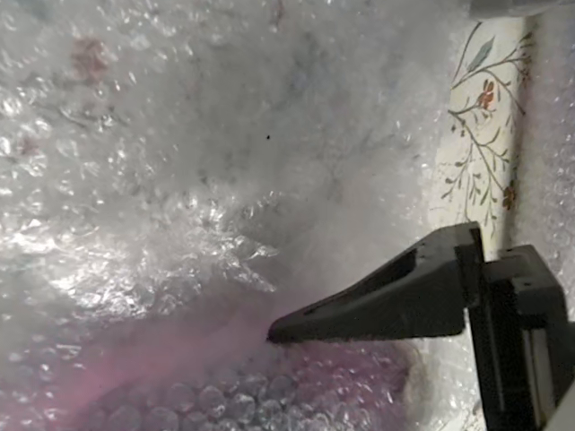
From the camera, the purple wine bottle at (201, 426) is more distant than the spot at pixel (25, 223) by 1.2 inches.
Looking through the camera, the spot at pixel (369, 150) is about 10.9 inches away.
The distance from the camera to the spot at pixel (474, 87) comes out to 13.1 inches.
The spot at pixel (76, 312) is at a depth of 7.3 inches.
The spot at pixel (199, 398) appears at a camera distance of 8.1 inches.
The spot at pixel (200, 254) lies at roughly 8.6 inches from the camera.
The spot at pixel (519, 313) and the spot at pixel (369, 150) sit about 4.6 inches from each other.
